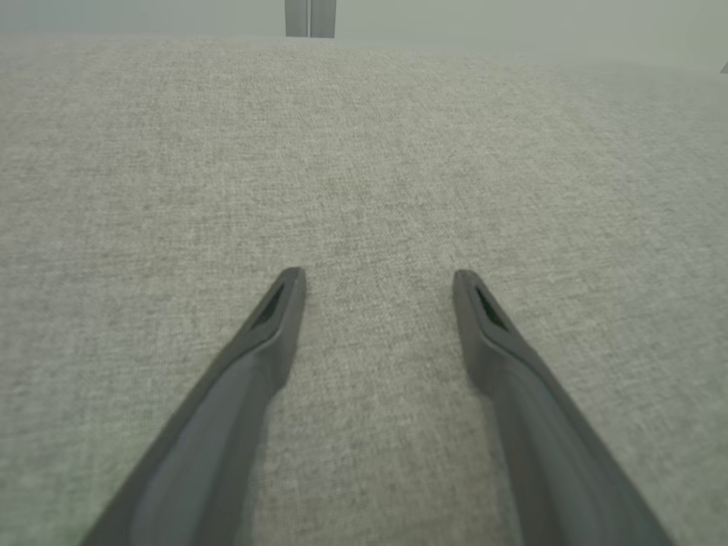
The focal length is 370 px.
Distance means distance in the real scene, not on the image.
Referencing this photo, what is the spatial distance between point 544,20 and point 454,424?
0.783 m

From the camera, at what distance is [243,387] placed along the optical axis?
0.069 m

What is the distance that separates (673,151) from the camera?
17.7cm

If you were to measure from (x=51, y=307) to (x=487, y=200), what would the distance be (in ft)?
0.434

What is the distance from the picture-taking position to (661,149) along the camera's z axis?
0.576 feet

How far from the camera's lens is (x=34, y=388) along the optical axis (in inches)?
2.99

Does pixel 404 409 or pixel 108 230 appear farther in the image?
pixel 108 230

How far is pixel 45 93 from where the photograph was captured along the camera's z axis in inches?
5.92

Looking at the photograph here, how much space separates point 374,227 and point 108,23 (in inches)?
23.11

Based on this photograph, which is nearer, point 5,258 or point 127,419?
point 127,419

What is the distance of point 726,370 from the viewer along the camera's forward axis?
0.097 metres

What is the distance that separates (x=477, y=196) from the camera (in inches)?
5.21

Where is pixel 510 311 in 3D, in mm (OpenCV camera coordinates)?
(41, 10, 101)

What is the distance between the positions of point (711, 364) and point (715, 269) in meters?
0.044

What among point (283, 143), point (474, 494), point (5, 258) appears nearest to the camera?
point (474, 494)

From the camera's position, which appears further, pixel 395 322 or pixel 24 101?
pixel 24 101

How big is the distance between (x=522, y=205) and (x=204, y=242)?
0.353ft

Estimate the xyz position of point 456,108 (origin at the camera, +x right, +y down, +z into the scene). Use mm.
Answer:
(46, -81, 178)

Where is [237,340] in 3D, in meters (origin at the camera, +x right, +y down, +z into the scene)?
(-0.026, 0.014, 0.077)

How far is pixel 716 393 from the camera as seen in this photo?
0.093m

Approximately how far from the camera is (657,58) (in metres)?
0.733

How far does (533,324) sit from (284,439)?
6.9 cm

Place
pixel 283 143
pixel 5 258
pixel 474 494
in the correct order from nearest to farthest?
pixel 474 494 → pixel 5 258 → pixel 283 143
